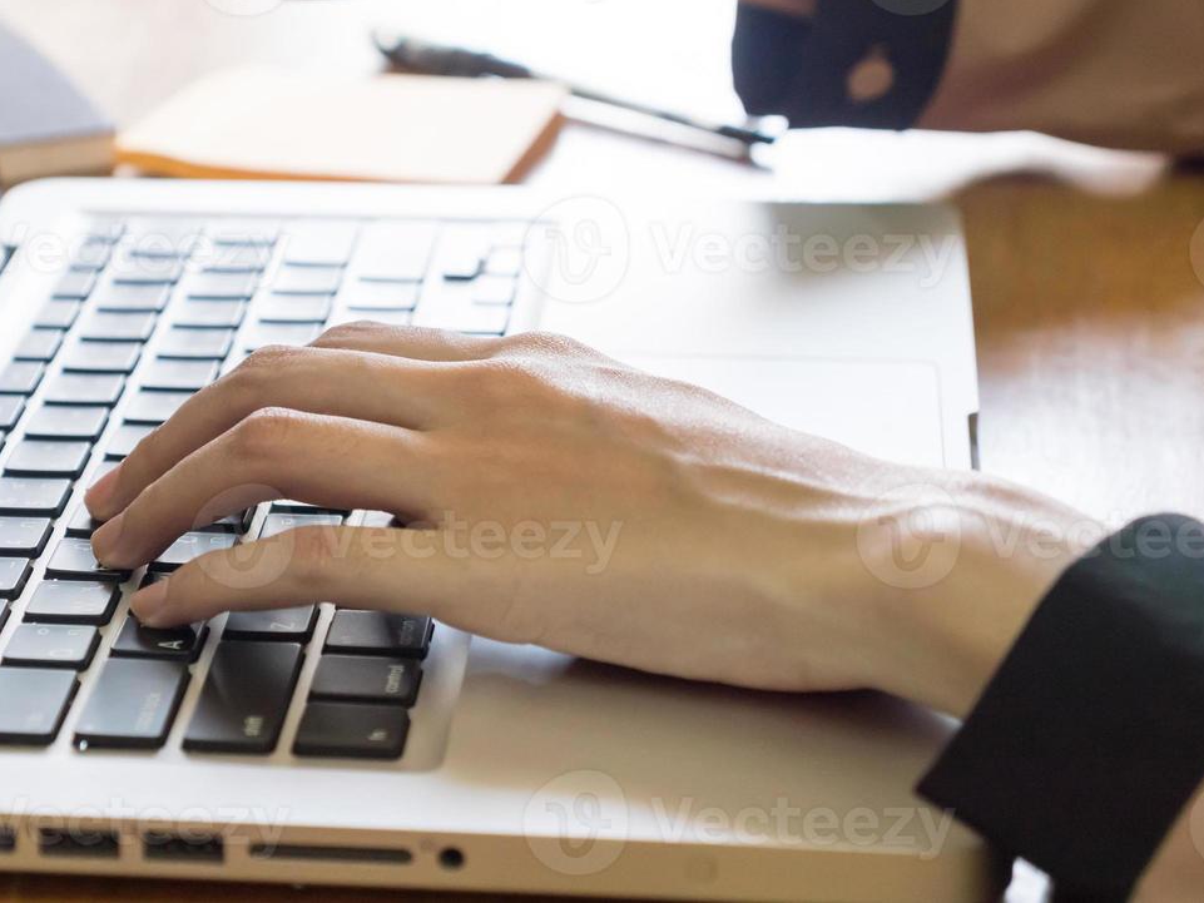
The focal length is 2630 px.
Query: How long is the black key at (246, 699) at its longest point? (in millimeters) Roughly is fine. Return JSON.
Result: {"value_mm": 29}
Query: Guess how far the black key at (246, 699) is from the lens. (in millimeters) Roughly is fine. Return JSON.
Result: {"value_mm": 567}
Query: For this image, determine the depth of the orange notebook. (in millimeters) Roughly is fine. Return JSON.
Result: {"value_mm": 827}
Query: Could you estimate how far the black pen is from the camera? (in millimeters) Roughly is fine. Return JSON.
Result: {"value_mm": 866}
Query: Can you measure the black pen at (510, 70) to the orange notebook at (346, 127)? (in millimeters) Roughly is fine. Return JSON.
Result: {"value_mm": 70}
